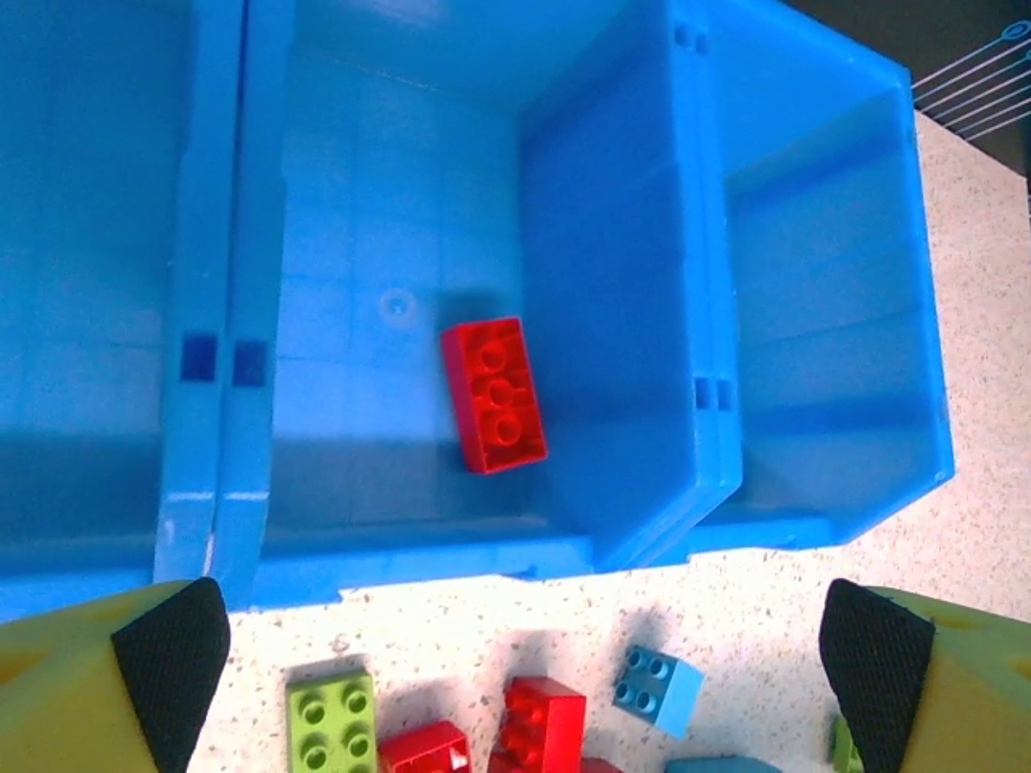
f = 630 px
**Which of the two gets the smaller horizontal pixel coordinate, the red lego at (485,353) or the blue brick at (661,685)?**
The red lego.

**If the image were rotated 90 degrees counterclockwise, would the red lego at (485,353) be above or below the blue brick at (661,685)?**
Below.

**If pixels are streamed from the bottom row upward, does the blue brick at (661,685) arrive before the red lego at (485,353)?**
Yes.

